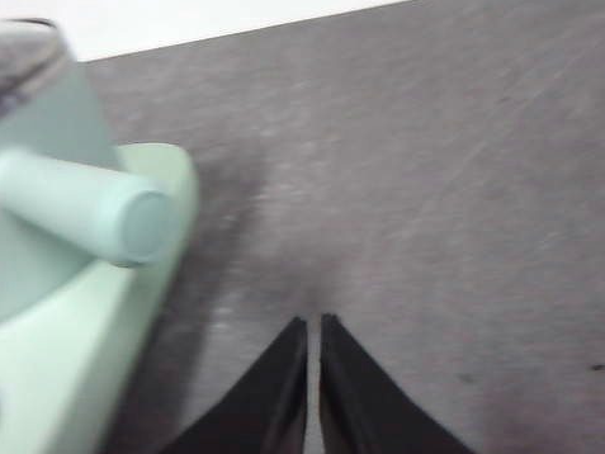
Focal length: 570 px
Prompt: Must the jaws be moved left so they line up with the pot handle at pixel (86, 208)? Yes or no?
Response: yes

